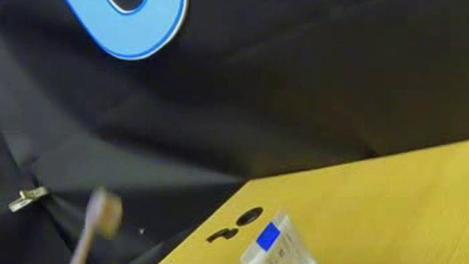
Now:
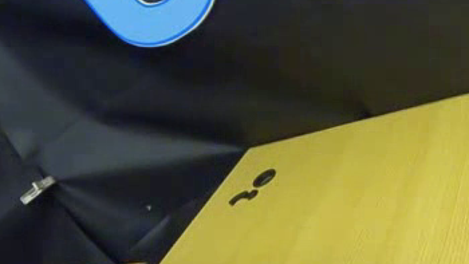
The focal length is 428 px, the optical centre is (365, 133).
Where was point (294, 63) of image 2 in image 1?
[277, 87]
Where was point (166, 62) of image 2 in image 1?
[154, 78]
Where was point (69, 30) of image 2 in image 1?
[65, 36]
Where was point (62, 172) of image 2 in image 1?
[55, 184]
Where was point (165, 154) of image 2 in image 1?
[159, 178]
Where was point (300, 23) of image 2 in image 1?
[280, 38]
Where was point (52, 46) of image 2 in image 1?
[48, 53]
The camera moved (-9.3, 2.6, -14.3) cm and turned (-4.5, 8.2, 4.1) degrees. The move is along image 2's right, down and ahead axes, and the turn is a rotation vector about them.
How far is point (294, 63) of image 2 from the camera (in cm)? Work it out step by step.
In image 1: (277, 87)
Lens distortion: too large to triangulate
Depth ≈ 70.6 cm
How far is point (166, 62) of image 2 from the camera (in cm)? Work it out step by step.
In image 1: (154, 78)
Lens distortion: too large to triangulate
Depth ≈ 73.8 cm
